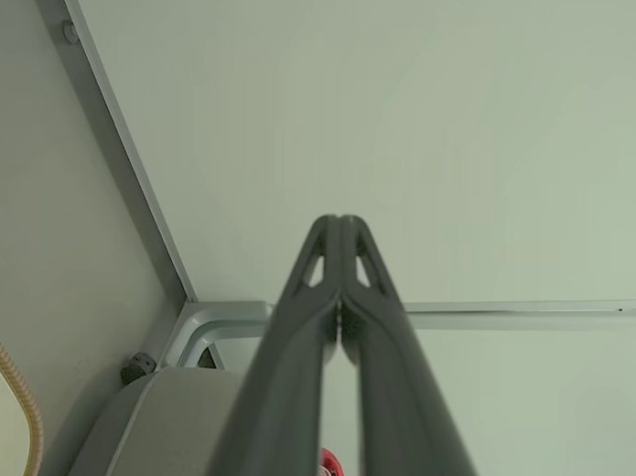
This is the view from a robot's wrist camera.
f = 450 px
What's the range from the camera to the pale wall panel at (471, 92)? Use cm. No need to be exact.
65 centimeters
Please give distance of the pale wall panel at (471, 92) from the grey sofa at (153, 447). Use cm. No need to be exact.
71 centimeters
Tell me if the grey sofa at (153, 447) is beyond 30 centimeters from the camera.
yes
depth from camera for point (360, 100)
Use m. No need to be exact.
0.67 meters
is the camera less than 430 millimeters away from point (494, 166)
no
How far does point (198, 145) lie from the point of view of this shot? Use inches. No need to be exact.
29 inches
